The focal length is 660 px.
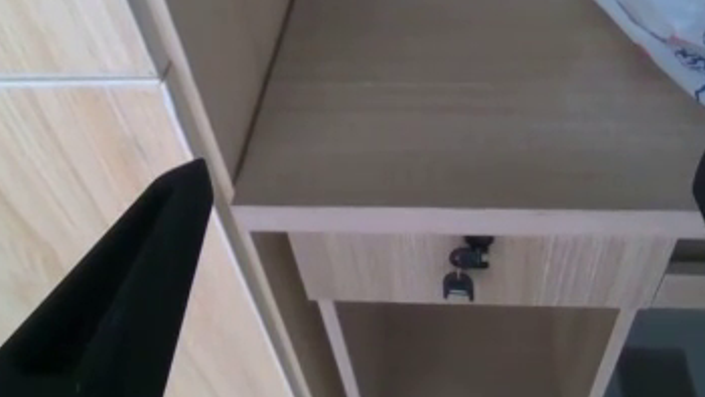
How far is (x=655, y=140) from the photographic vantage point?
17.79 inches

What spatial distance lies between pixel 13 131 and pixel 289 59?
8.47 inches

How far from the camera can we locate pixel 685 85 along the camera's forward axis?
1.444 ft

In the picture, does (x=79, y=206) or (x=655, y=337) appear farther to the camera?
(x=655, y=337)

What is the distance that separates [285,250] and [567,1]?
0.32 metres

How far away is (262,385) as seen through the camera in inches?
26.16

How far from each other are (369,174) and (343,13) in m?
0.19

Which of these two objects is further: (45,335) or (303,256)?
(303,256)

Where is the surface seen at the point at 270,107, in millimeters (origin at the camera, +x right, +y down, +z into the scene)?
(-61, -69, 513)

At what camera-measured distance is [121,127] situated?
41.4 centimetres

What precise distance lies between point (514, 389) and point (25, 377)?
2.979 feet

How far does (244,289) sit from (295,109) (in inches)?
5.92

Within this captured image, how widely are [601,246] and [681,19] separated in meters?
0.16

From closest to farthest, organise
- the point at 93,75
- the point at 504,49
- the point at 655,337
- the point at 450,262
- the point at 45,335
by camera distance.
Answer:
the point at 45,335
the point at 93,75
the point at 450,262
the point at 504,49
the point at 655,337

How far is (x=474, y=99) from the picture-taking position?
1.627 feet

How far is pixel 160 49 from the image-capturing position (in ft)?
1.24

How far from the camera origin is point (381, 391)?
90.2 centimetres

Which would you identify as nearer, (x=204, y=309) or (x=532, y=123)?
(x=532, y=123)

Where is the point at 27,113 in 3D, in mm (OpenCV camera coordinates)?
(-197, -51, 412)

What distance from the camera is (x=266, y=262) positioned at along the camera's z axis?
529 mm

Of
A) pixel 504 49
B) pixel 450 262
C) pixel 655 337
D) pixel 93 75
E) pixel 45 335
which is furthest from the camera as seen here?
pixel 655 337

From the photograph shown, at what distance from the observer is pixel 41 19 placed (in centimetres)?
36.0

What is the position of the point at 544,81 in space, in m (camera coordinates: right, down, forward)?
(0.151, -0.089, 0.500)
